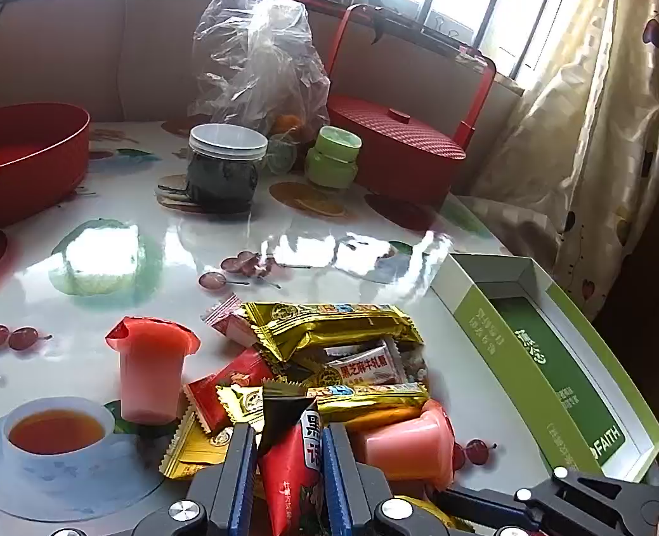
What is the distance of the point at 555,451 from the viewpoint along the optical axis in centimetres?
21.9

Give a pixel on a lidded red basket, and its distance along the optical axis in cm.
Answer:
(394, 146), 44.4 cm

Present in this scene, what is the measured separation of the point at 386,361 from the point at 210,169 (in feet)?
0.713

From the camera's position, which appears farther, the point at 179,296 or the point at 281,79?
the point at 281,79

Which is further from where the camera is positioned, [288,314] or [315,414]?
[288,314]

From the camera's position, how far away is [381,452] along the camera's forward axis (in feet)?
0.544

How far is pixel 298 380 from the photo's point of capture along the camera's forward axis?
18.9cm

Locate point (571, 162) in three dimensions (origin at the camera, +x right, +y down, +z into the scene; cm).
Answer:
(51.2, -24.4, 69.3)

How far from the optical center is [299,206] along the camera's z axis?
15.07 inches

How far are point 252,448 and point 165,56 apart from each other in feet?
1.790

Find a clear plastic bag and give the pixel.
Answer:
[256, 51]

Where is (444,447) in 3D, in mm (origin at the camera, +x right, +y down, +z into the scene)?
(57, 82, 165)

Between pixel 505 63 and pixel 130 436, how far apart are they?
0.919 meters

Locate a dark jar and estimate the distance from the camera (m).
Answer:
[224,165], 0.320 m

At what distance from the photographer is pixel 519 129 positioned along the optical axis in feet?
2.388

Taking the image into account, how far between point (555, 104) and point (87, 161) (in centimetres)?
84.1

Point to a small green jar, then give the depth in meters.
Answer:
(334, 155), 0.406 meters

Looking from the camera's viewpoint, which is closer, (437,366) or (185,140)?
(437,366)

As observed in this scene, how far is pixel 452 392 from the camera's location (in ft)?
0.815

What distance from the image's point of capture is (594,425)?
267 mm

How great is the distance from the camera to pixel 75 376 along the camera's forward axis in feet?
0.552
